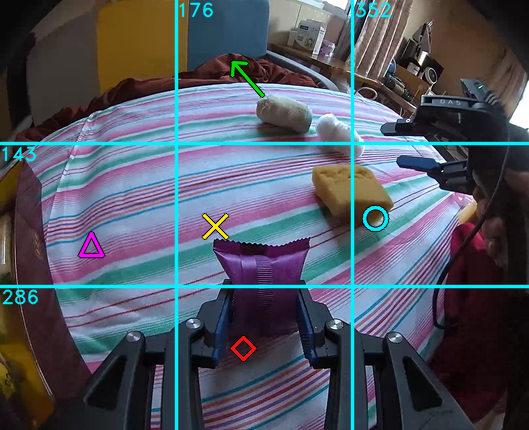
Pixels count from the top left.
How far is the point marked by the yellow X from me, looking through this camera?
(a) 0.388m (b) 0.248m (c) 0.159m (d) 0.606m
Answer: c
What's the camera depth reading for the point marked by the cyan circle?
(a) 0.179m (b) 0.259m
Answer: a
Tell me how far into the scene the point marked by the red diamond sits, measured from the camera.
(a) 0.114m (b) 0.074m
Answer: a
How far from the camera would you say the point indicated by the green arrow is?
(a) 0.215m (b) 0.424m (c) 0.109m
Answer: b
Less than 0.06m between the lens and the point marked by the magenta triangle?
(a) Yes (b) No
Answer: b
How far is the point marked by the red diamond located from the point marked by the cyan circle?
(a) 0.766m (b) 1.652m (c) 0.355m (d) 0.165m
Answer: d
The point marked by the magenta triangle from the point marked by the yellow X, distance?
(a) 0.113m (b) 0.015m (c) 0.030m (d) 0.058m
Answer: a
